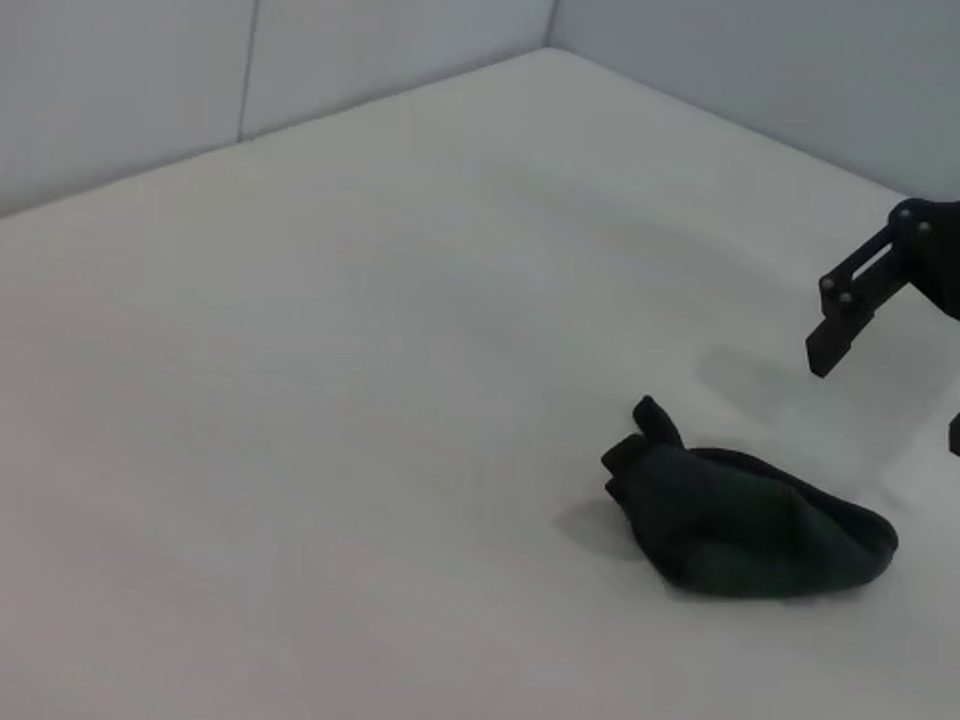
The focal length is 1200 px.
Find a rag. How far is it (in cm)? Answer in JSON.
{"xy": [748, 526], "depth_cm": 49.0}
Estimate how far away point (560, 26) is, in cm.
102.0
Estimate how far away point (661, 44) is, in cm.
99.1
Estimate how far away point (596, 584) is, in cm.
47.4
